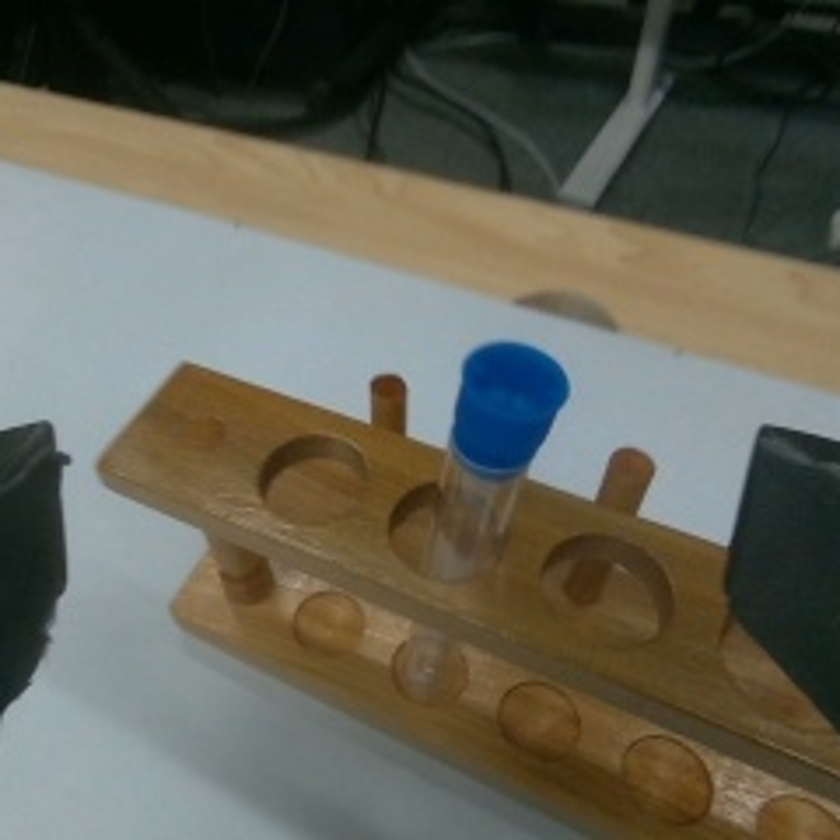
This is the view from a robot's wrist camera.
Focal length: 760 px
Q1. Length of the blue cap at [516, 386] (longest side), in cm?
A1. 2.0 centimetres.

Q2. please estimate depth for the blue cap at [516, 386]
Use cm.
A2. Roughly 11.7 centimetres from the viewpoint.

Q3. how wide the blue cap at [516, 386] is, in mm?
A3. Maybe 13 millimetres.

